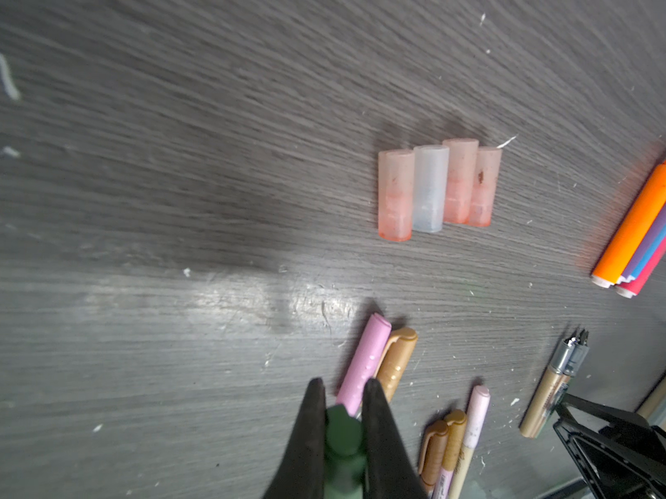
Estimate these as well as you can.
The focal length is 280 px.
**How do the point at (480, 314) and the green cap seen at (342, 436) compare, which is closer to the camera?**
green cap seen at (342, 436)

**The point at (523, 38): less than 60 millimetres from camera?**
No

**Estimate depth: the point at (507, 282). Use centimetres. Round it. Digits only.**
19

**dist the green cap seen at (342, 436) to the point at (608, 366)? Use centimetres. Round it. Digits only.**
44

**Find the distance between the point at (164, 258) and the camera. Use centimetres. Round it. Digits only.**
10

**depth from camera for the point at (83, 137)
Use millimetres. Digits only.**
83

